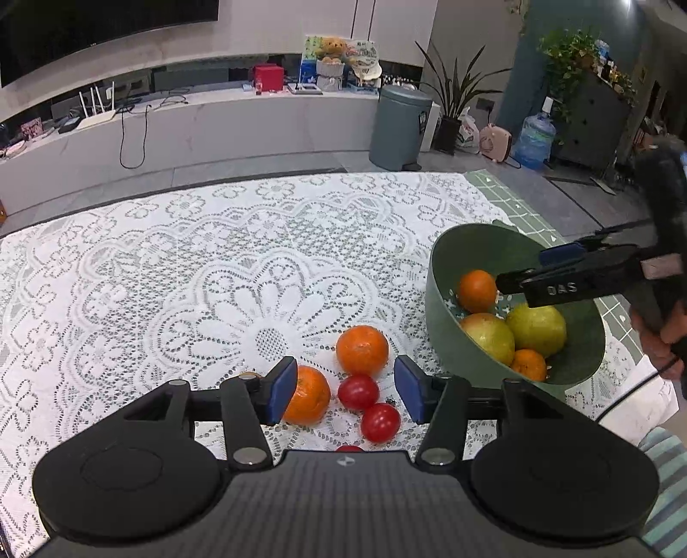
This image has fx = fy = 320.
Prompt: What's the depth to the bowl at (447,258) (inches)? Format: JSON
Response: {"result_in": 12.2}

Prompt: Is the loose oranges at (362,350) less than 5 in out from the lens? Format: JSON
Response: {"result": false}

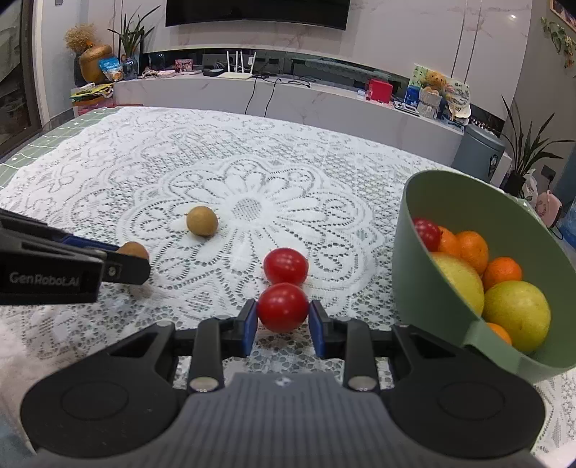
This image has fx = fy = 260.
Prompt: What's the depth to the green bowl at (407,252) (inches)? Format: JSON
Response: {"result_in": 5.5}

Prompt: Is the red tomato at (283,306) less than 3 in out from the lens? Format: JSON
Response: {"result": false}

